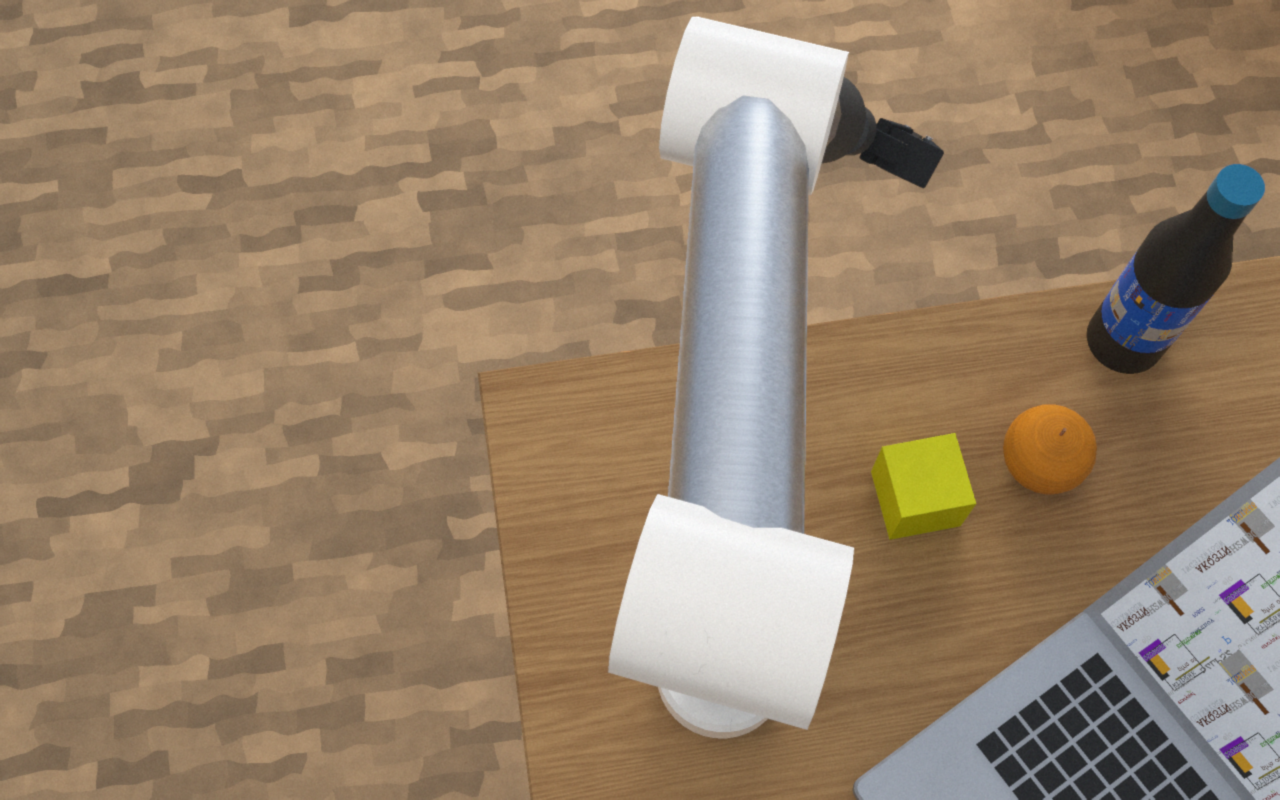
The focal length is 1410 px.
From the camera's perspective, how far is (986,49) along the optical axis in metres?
2.12

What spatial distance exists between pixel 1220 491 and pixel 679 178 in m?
1.12

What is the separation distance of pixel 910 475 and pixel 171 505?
117.7 centimetres

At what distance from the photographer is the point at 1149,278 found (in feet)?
3.19

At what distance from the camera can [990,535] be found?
1040 millimetres

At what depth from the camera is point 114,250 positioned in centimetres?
199.7

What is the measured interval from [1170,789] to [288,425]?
1274mm

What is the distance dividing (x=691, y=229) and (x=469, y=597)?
125.0cm

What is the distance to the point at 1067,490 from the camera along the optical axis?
1.02 meters

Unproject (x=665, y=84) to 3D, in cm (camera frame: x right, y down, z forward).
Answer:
(3.8, -46.9, 209.9)

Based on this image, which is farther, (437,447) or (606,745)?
(437,447)

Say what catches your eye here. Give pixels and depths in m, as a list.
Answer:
- block (922,486): 0.997 m

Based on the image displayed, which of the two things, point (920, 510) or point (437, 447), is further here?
point (437, 447)

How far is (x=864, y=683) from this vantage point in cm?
99.9

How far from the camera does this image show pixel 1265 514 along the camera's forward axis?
89.0 centimetres

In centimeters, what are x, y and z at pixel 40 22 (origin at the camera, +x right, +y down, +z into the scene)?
(-91.1, -57.4, 214.6)

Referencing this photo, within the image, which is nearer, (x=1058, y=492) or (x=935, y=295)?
(x=1058, y=492)

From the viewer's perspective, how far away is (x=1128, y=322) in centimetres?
102.6
